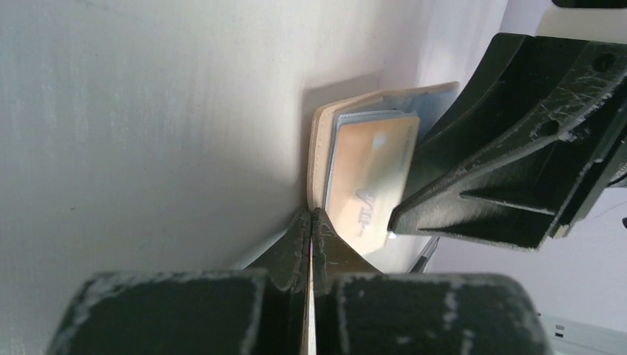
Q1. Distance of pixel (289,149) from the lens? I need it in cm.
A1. around 12.9 cm

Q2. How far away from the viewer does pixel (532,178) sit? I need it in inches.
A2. around 6.4 in

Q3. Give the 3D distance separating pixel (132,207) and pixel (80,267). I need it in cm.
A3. around 1.7 cm

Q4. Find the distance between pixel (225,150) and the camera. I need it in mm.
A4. around 99 mm

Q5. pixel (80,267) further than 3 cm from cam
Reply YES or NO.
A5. YES

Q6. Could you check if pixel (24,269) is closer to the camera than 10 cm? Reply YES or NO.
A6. YES

